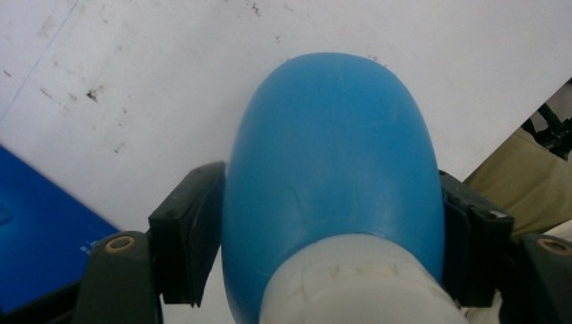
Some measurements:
### camera to the spot at (113, 46) distance pls
Report lengths in inches. Round it. Format: JSON
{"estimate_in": 8}

### Report the point-to-point distance between the spot at (132, 27) and the spot at (20, 80). Report lengths in inches. Round it. Format: JSON
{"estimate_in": 4}

### Compute the depth of the spot at (354, 50) in camera coordinates. Report lengths in inches. Round it. Format: JSON
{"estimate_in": 8}

### Report the depth value at the spot at (167, 22). Report lengths in inches. Round it. Format: JSON
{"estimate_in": 8}

### Please estimate how far the spot at (177, 124) lies from the spot at (113, 46). Report lengths in inches. Round it. Format: JSON
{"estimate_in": 3}

### What distance is the spot at (239, 61) from the camera at? Report lengths in inches. Round it. Format: JSON
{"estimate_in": 8}

### How far into the scene is the spot at (177, 124), counting from the camera? Report lengths in inches. Round it. Format: JSON
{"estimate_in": 9}

